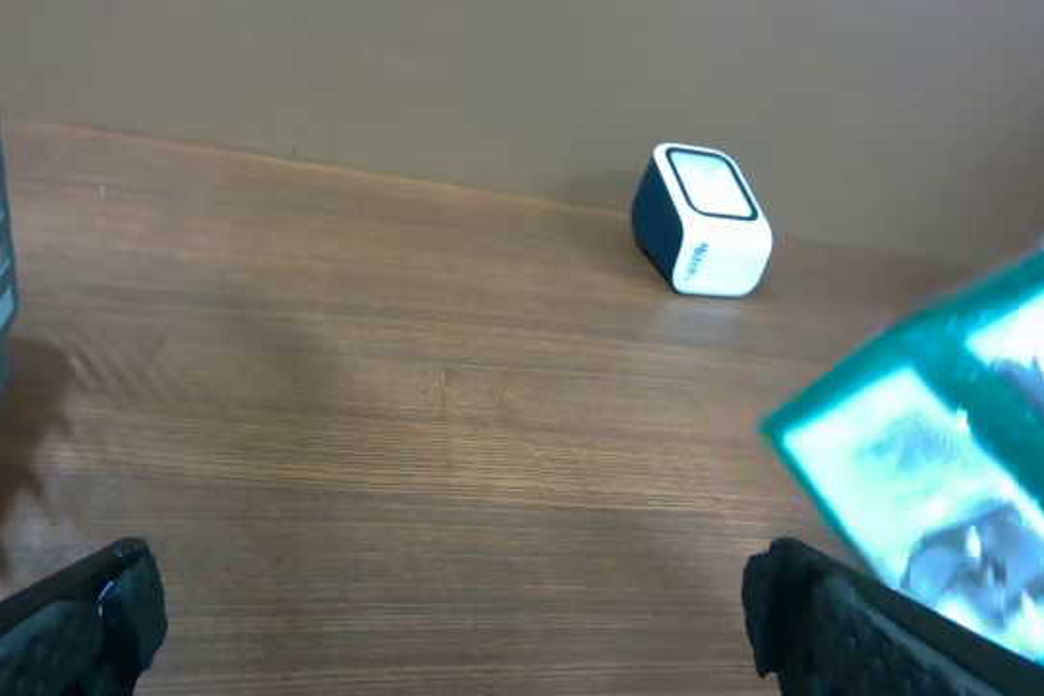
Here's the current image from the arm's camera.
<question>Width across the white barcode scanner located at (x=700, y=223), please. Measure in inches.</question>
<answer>Just about 4 in.</answer>
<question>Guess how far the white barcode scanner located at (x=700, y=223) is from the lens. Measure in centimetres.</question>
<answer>I'd say 50 cm.</answer>
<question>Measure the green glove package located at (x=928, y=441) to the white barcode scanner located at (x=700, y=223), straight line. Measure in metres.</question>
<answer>0.31 m or so.</answer>
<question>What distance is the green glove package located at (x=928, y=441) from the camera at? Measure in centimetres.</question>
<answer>23 cm.</answer>
